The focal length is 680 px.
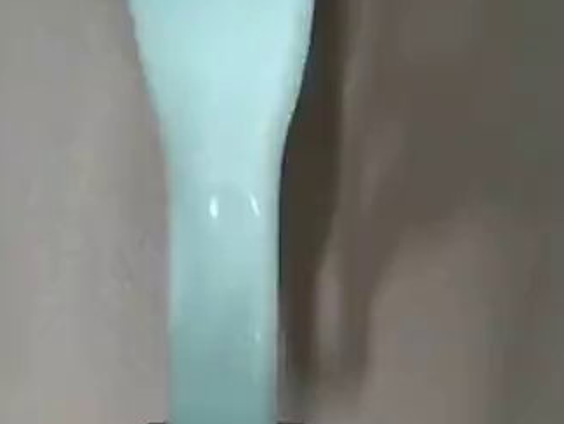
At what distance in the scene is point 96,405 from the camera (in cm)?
21.6

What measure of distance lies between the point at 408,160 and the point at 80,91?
93 mm

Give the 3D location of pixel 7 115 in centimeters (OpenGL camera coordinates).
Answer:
(-7.8, 2.7, -19.0)

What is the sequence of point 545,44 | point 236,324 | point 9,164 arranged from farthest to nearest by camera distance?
point 9,164
point 545,44
point 236,324

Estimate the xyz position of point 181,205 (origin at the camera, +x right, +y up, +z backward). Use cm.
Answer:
(-2.1, 0.1, -13.7)

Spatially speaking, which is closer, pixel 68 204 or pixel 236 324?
pixel 236 324

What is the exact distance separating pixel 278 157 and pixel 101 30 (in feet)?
0.240

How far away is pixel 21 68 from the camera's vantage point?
0.611 ft

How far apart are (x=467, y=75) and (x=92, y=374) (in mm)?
144

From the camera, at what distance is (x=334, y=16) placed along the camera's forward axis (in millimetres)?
177

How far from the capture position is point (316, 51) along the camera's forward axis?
0.179m

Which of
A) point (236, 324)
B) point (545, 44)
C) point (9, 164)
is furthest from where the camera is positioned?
point (9, 164)

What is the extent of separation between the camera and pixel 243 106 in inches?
5.32

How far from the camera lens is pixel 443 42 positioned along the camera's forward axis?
0.177 meters

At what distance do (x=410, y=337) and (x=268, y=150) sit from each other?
0.090 meters

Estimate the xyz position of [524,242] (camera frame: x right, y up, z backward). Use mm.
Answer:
(68, -9, -190)

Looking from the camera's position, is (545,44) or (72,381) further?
(72,381)

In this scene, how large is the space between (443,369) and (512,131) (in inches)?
2.89

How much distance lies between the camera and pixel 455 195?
188 millimetres

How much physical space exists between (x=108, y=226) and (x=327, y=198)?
6.5 cm

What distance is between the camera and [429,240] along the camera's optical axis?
19.2cm

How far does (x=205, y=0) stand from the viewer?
0.430 ft

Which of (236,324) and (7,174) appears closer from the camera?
(236,324)
